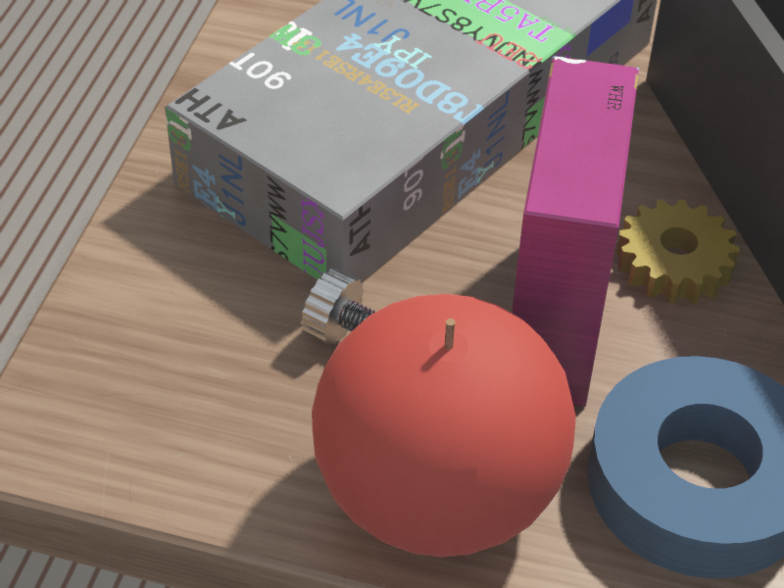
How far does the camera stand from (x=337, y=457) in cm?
43.1

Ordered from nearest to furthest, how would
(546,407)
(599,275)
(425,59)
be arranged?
(546,407) < (599,275) < (425,59)

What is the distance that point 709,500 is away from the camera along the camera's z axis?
457mm

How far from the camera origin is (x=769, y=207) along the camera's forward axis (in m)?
0.530

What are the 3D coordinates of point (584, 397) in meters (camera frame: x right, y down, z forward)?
(0.062, 0.033, 0.499)

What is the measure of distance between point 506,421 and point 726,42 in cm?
19.0

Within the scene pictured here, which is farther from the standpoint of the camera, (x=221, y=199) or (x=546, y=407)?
(x=221, y=199)

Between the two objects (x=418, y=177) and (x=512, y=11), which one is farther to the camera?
(x=512, y=11)

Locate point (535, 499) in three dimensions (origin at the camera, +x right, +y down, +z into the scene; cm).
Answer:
(4.0, 5.7, 43.1)

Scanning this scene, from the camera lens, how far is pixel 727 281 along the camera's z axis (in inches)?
21.20

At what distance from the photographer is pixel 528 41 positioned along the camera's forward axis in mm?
567

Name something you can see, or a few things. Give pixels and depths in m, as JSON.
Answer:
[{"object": "box", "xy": [574, 211], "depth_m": 0.444}]

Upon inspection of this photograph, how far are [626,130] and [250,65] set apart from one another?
15.3 cm

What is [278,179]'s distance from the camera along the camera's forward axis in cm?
51.7

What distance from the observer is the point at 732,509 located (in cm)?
45.5

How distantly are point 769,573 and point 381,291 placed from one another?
0.161 metres

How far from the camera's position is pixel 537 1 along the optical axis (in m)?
0.583

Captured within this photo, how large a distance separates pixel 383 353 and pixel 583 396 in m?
0.096
